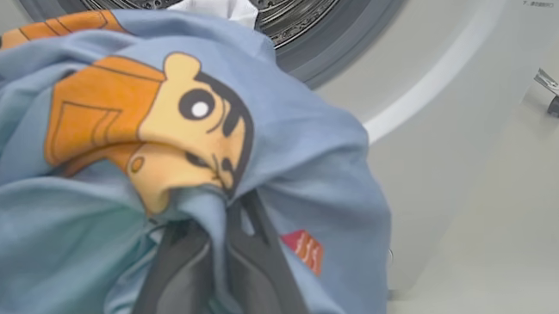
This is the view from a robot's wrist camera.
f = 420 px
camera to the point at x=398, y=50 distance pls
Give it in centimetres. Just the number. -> 37.8
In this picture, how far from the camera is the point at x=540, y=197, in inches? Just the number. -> 34.4
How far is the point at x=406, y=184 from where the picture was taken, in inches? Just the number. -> 18.4
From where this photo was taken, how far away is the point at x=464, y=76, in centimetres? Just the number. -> 38.5
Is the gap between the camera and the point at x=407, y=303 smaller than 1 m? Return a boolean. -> true
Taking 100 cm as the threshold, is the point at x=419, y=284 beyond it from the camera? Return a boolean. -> false
